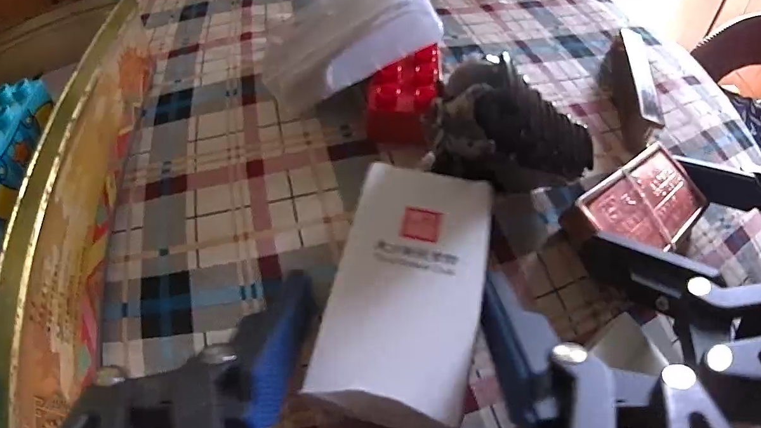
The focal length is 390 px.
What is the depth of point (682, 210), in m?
0.13
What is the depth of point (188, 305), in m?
0.12
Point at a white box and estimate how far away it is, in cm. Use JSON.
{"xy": [392, 350], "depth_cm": 9.1}
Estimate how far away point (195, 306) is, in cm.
11.6
